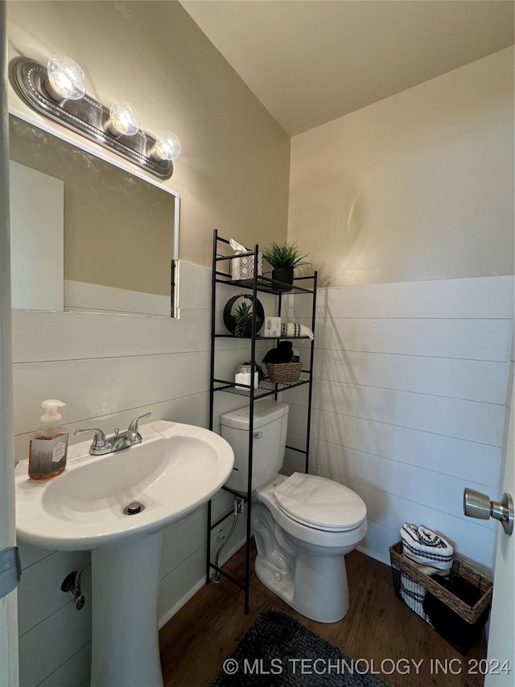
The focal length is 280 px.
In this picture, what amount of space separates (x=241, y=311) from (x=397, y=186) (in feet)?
3.60

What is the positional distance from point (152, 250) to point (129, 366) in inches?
18.3

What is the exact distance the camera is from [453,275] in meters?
1.35

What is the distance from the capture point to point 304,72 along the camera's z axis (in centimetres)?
141

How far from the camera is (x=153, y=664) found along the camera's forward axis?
2.89ft

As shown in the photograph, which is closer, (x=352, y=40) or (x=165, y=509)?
(x=165, y=509)

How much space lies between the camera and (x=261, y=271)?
1426 mm

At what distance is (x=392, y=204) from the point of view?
1.52 metres

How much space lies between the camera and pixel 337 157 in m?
1.69

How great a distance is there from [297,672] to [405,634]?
51 centimetres

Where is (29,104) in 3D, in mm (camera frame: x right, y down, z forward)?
(-626, -656, 758)

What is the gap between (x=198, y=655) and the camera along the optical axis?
3.54 ft

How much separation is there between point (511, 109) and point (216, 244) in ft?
4.79

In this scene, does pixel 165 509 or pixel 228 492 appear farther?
pixel 228 492

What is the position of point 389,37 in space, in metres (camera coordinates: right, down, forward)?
(0.59, -1.37, 1.23)

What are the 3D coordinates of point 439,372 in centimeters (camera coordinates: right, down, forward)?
(91, 14, 137)

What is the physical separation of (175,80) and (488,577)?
255cm

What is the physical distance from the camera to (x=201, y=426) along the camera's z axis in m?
1.34

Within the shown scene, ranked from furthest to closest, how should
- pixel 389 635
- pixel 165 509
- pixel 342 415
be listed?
1. pixel 342 415
2. pixel 389 635
3. pixel 165 509

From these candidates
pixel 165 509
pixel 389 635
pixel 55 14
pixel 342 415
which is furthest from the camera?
pixel 342 415

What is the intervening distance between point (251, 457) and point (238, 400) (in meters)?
0.34

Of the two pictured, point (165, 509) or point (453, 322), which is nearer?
point (165, 509)

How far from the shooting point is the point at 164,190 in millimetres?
1106
